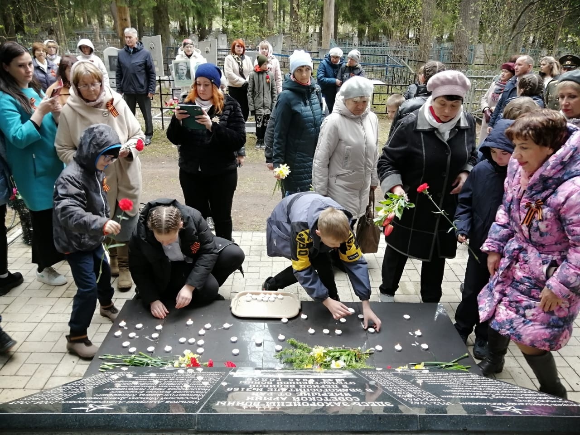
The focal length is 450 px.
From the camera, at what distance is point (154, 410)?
4.53 ft

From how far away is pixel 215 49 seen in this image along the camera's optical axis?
35.6 ft

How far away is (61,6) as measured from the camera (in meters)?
15.6

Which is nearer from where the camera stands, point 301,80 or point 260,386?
point 260,386

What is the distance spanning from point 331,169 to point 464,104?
8.63 meters

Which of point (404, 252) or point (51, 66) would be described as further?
point (51, 66)

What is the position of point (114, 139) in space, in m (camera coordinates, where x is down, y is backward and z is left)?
(-0.51, -2.95, 1.14)

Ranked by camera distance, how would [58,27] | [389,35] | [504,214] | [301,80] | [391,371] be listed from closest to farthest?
[391,371]
[504,214]
[301,80]
[58,27]
[389,35]

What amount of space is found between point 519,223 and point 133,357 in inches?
87.2

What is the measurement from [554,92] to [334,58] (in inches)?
223

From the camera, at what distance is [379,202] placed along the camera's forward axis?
3162 millimetres

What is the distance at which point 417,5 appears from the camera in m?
22.5

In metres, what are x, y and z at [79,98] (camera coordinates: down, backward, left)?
(-0.88, -3.37, 1.56)

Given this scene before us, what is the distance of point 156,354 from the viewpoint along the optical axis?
8.82ft

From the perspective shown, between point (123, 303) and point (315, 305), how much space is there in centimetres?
159

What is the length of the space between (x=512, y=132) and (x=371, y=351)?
4.72 feet

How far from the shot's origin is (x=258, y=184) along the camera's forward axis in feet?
23.6

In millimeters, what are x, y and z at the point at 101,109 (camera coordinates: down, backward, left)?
(-814, -3436, 1424)

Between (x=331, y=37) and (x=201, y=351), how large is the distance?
20.8 meters

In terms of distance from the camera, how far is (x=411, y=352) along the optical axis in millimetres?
2736

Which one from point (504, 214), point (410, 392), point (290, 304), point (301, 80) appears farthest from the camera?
point (301, 80)

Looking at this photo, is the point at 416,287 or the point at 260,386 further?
the point at 416,287

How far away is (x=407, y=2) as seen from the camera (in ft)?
75.8
